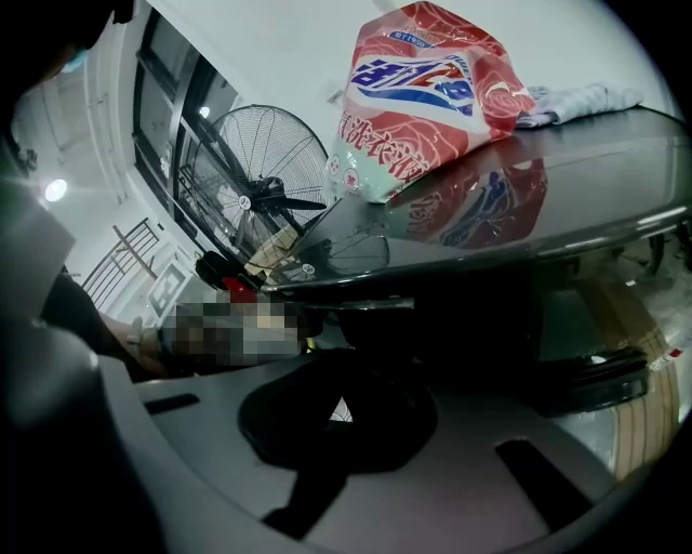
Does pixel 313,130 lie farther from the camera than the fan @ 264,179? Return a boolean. False
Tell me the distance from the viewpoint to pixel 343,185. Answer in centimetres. 16.4 cm.
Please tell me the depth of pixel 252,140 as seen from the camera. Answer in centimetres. 52.5 cm.
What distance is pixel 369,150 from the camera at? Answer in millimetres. 123 mm.
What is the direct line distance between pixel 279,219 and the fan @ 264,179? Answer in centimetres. 20.8 cm.
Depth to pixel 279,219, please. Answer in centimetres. 77.4 cm.
